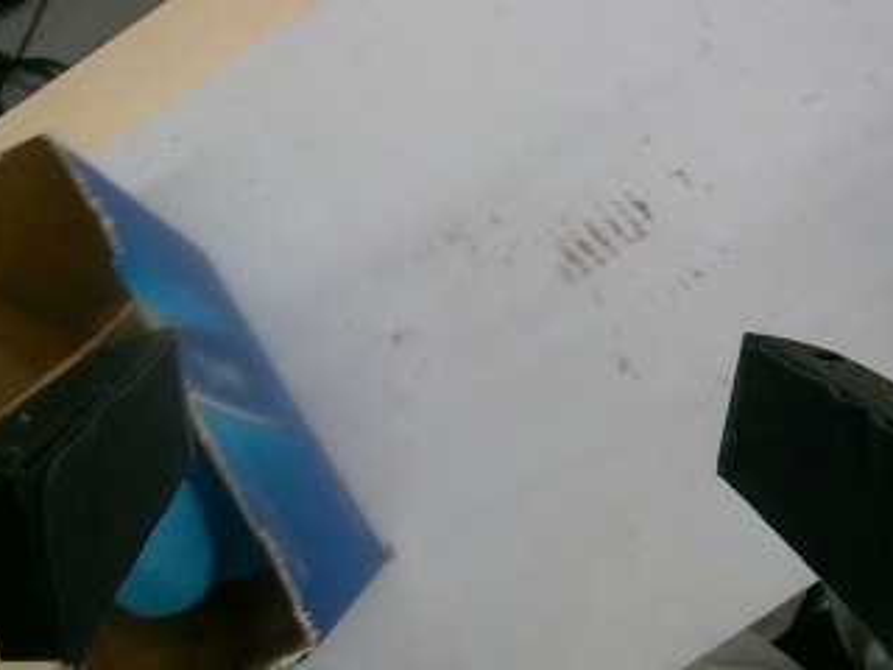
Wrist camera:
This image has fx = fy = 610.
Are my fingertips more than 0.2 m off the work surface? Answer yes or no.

yes

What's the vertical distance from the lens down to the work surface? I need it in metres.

0.393 m

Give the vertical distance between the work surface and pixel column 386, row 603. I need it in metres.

0.000 m

